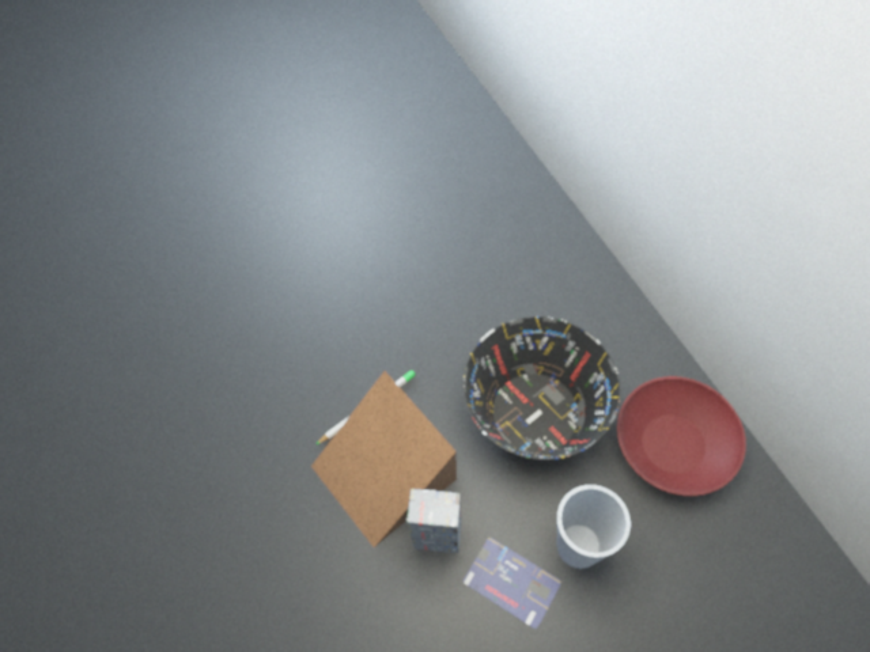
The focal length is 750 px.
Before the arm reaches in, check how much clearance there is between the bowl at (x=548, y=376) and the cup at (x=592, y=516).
around 4 cm
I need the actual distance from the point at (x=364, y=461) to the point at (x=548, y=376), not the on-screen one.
around 24 cm
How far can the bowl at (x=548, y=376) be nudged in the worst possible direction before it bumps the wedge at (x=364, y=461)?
around 4 cm
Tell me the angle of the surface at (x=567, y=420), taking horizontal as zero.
around 0°
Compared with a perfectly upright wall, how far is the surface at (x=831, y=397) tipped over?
around 0°
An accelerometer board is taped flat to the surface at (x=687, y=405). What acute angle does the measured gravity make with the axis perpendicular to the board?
around 37°
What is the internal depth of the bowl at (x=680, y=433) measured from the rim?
around 3 cm
